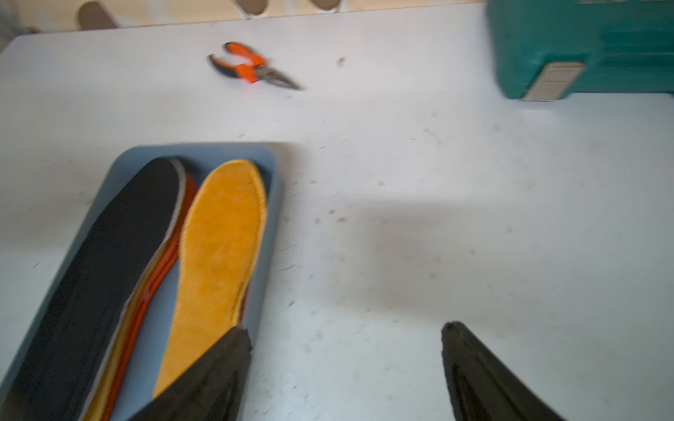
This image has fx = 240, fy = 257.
<question>To tap the orange-yellow insole at (223, 228) on the edge farthest from the gripper, which edge should the gripper aim for, right or left as seen by the camera?
1. left
2. right</question>
<answer>1</answer>
<question>To get the orange-yellow insole at (223, 228) out of the picture by the longest sideways route, do I slide it left or right?
1. left
2. right</question>
<answer>2</answer>
